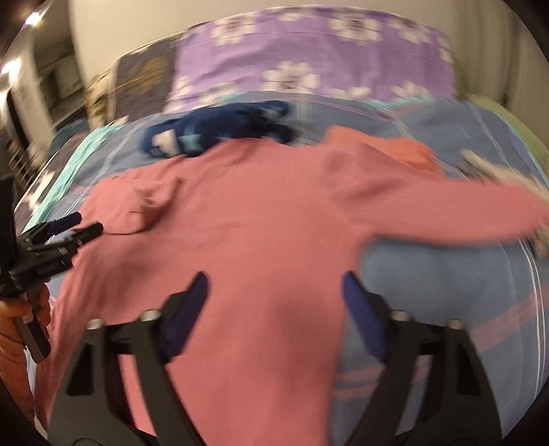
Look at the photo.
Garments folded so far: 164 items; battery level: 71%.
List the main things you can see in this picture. Bed, pillows, cloths, clothing, black gripper fingers, a hand, handheld device
Work out whether point (317, 112) or the blue striped bedcover at (446, 274) is the more distant one. point (317, 112)
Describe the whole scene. A bed with a blue cover is partly hidden under a large salmon-pink cloth, with a purple flowered pillow and a bundled dark blue cloth toward the back. Two black gripper fingers reach in from the bottom, and a hand holds a black device at the left.
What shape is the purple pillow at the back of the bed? It is roughly rectangular.
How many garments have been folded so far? 164 items
